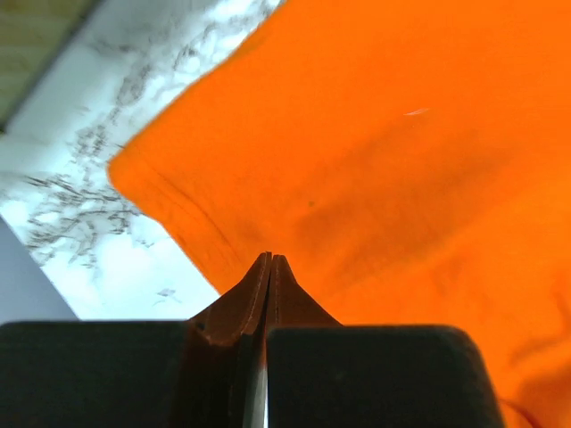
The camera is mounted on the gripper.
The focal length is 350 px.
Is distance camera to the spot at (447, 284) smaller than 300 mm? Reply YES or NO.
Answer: YES.
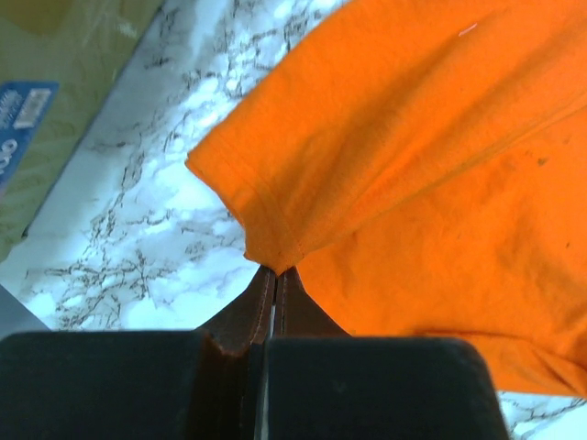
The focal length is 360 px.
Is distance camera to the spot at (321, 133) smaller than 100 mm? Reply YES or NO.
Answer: NO.
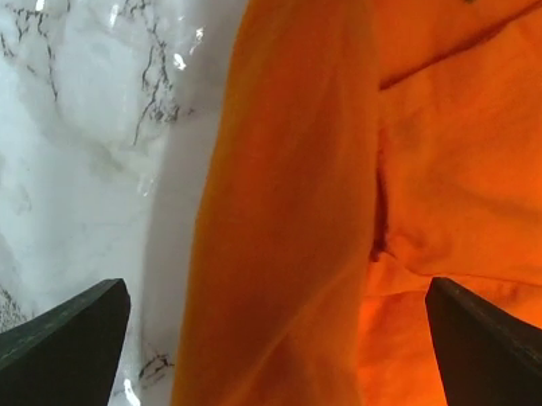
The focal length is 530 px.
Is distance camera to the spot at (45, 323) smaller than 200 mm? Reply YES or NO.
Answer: YES.
